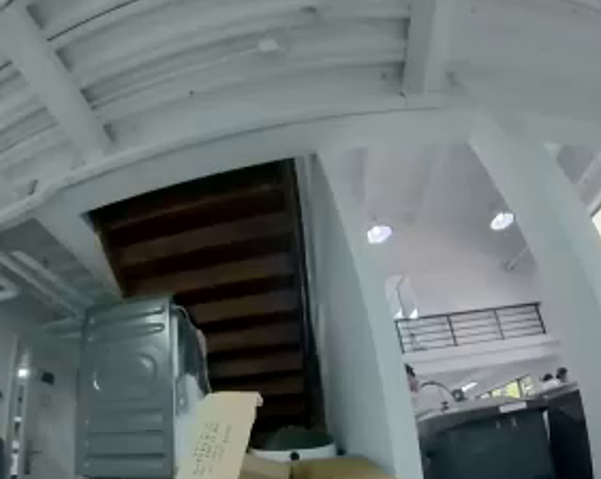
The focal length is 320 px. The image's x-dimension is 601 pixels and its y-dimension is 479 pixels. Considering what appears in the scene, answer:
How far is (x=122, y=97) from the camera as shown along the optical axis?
4.910 ft

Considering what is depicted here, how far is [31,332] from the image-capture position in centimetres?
216.4

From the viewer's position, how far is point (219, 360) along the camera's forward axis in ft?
7.837

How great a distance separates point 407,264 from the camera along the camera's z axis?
6378 millimetres

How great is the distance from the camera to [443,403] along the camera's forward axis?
1304 millimetres

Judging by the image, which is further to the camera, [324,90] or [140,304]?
[324,90]

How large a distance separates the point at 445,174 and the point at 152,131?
4.346 meters

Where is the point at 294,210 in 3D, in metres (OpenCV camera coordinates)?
(-0.036, -0.172, 2.043)

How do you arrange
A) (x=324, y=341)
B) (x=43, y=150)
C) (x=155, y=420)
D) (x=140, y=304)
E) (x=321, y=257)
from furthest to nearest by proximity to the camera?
(x=324, y=341)
(x=321, y=257)
(x=43, y=150)
(x=140, y=304)
(x=155, y=420)

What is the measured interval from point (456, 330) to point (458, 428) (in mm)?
6503

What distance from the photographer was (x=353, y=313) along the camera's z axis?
4.835ft

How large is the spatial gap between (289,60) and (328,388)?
6.937 feet

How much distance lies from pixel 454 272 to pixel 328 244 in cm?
557.5

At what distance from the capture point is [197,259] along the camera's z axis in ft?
6.802

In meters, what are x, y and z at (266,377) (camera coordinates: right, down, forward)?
(-0.241, 1.104, 2.485)

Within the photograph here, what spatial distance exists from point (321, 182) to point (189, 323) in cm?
100.6

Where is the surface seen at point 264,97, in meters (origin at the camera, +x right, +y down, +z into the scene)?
(-0.153, -0.720, 1.700)

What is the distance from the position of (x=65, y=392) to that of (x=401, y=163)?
5055 millimetres

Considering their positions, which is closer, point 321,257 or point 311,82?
point 311,82

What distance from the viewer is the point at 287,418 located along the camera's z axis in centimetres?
251.9

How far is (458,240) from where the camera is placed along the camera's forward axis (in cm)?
600.2

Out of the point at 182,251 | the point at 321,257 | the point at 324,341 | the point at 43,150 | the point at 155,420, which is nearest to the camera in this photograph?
the point at 155,420

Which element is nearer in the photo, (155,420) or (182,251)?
(155,420)
